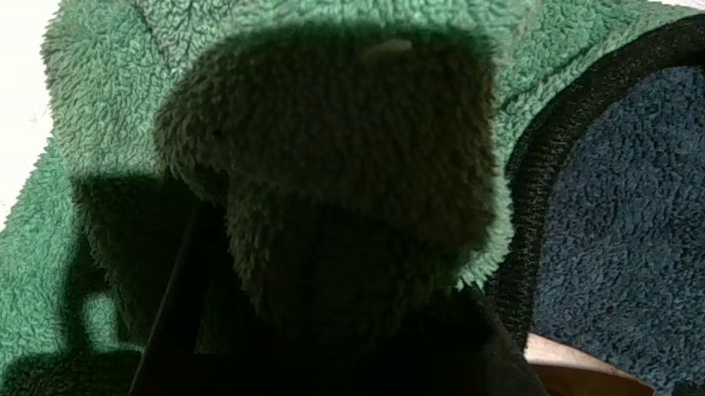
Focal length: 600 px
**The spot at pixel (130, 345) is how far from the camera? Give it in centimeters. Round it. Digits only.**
12

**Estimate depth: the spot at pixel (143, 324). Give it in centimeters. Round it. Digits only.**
12

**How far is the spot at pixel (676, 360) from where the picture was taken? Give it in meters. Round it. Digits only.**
0.17

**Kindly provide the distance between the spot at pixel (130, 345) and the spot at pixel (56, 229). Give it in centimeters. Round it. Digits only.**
3

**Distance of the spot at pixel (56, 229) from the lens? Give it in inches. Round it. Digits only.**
5

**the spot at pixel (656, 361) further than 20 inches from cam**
Nope

